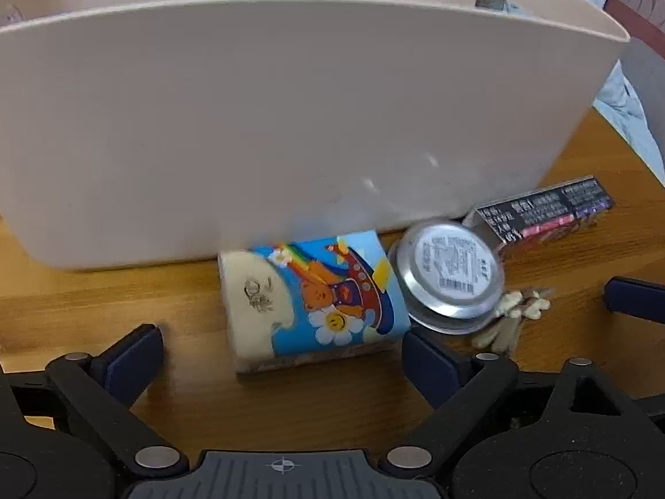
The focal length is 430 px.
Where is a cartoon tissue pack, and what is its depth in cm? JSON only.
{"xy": [314, 299], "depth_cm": 15.0}
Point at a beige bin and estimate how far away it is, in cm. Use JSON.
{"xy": [261, 113], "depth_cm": 11.4}
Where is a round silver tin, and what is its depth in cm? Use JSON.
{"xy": [450, 273], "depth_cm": 16.5}
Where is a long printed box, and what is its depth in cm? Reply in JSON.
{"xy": [542, 213], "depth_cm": 18.8}
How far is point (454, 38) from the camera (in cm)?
10.4
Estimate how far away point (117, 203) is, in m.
0.134
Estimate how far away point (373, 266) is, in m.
0.161
